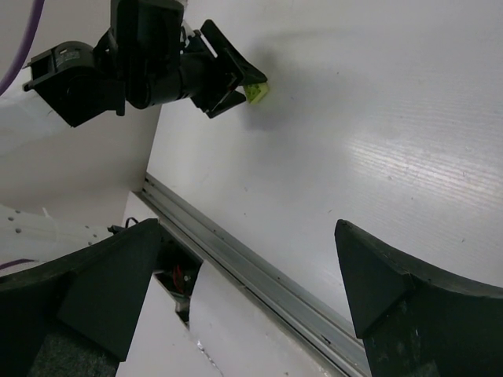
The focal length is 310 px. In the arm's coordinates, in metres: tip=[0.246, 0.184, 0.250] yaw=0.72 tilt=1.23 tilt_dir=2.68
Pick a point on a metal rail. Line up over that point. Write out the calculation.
Metal rail: pixel (327, 334)
Spot straight below the gripper: (424, 237)
Offset right in the picture ~ -0.126 m
Offset up in the picture ~ -0.116 m
Picture right, in the arm's axes = (cos(yaw), sin(yaw)) = (cos(0.72), sin(0.72)) = (0.752, 0.659)
Picture up, in the arm's axes = (-sin(yaw), cos(yaw)) = (-0.659, 0.752)
Move = offset right * picture right + offset up * picture up = -0.126 * (0.752, 0.659) + (-0.116) * (-0.659, 0.752) = (-0.018, -0.170) m
Target = tip + move = (0.246, 0.184) + (-0.018, -0.170) = (0.228, 0.014) m
Length of the move = sqrt((-0.018)**2 + (-0.170)**2) = 0.171 m
Already lined up (within 0.02 m)? 0.171 >= 0.02, so no
